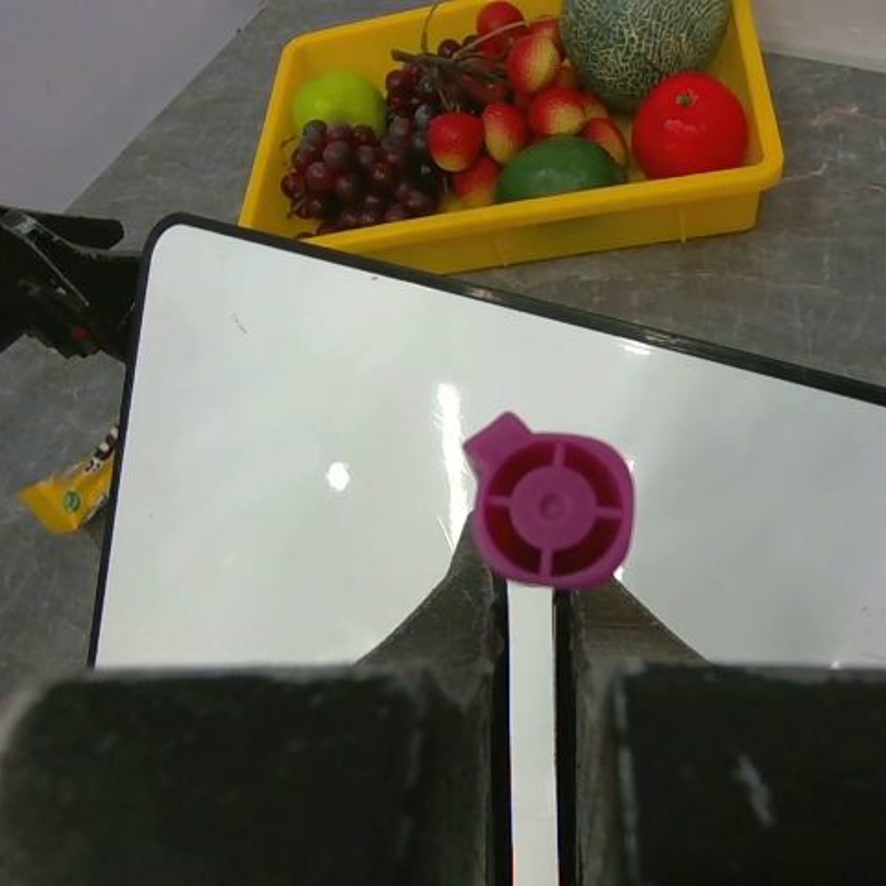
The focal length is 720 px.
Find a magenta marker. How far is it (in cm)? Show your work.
Position in the image: (554, 506)
Endpoints: (478, 491), (631, 517)
Span in the image = √((631 − 478)² + (517 − 491)²) = 155 px
Physical span ≈ 1.7 cm
Depth = focal length × physical span ÷ span in the image = 720 × 1.7 ÷ 155 = 7.9 cm
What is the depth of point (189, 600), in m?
0.349
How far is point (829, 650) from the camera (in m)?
0.225
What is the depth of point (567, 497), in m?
0.080
